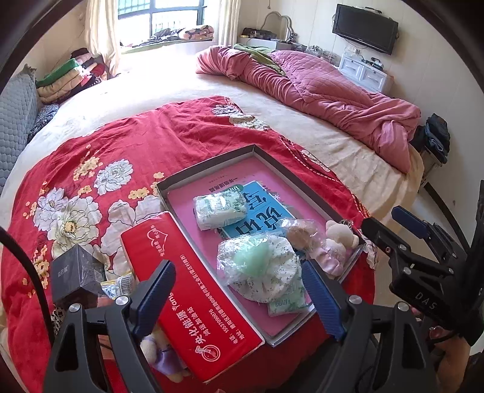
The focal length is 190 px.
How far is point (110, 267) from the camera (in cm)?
23.2
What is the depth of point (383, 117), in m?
0.495
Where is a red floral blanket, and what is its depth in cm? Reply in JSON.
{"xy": [121, 151], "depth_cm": 39.8}
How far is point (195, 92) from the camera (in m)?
0.665
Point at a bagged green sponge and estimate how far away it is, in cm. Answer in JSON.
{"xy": [251, 256], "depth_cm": 20.2}
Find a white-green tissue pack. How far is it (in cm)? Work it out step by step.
Position in the image: (219, 212)
Edges: (195, 215), (246, 202)
Size in pixels = sqrt((246 - 195)^2 + (215 - 202)^2) = 53 px
True size: about 8.0 cm
Depth = focal length * true size / size in pixels = 190 * 8.0 / 53 = 28.7 cm
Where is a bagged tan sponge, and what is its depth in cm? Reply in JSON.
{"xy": [299, 233], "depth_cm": 25.4}
